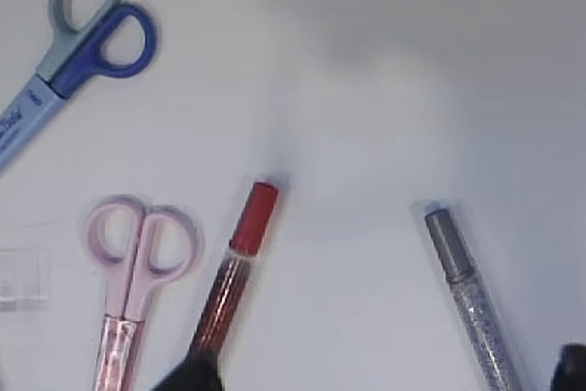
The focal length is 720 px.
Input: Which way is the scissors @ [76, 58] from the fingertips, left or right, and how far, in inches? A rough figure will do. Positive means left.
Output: +5
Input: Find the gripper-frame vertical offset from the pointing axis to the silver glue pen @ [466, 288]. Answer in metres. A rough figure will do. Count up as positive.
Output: -0.09
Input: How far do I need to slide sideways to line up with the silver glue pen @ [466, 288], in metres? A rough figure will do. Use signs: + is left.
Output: -0.04
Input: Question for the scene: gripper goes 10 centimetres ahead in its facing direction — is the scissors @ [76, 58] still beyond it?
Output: yep
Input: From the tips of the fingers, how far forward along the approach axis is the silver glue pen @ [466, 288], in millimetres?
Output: 181
